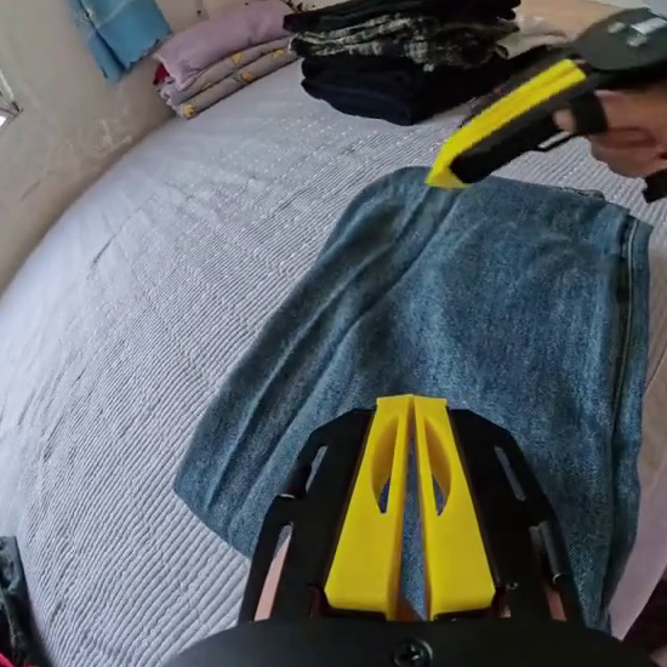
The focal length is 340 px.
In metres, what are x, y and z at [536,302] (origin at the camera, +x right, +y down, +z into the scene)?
(0.143, -0.026, 0.215)

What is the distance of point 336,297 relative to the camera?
0.945 ft

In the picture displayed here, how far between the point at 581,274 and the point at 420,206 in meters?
0.16

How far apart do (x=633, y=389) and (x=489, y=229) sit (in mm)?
174

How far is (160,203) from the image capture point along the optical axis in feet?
2.42

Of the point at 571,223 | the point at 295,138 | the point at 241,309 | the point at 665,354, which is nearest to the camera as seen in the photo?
the point at 665,354

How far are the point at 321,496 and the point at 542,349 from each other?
0.18 meters

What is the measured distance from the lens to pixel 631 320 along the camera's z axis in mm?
180

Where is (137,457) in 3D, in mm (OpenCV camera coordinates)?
(-223, 125, 337)

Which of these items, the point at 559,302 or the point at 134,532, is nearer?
the point at 559,302

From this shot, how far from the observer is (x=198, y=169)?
769 millimetres

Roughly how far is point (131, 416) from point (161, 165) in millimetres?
880

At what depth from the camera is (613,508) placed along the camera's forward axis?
5.01 inches

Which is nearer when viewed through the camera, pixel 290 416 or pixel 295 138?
pixel 290 416

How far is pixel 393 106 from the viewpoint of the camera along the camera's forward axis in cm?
53.4

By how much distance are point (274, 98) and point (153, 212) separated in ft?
1.74

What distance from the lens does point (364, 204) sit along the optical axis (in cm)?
34.4

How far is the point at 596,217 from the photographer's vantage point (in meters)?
0.24

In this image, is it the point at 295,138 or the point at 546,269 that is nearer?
the point at 546,269

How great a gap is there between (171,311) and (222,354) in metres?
0.15

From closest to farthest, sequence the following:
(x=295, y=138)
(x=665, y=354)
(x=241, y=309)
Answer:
1. (x=665, y=354)
2. (x=241, y=309)
3. (x=295, y=138)

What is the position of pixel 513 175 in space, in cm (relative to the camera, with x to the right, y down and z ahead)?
(21.1, -20.7, 36.7)

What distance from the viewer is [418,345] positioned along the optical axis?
234mm
